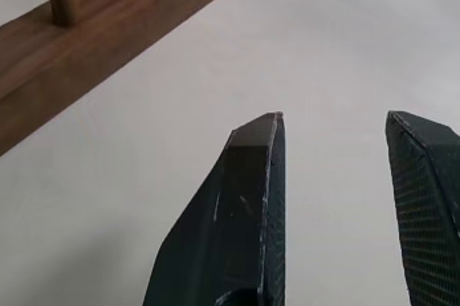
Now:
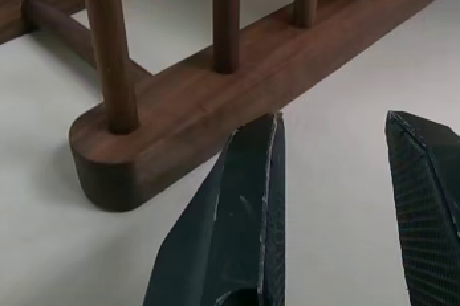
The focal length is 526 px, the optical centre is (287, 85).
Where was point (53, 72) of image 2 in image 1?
out of view
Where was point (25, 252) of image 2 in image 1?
out of view
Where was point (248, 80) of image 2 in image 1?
out of view
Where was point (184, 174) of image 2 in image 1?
out of view
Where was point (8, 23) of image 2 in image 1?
out of view
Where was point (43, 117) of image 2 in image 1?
out of view
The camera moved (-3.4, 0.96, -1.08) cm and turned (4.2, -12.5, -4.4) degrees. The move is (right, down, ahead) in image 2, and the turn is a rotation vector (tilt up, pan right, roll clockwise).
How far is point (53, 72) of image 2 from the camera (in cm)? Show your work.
In image 1: out of view, so can't triangulate
Depth by eye ≈ 18.5 cm
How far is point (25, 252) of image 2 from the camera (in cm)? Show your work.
In image 1: out of view, so can't triangulate
Depth by eye ≈ 13.0 cm
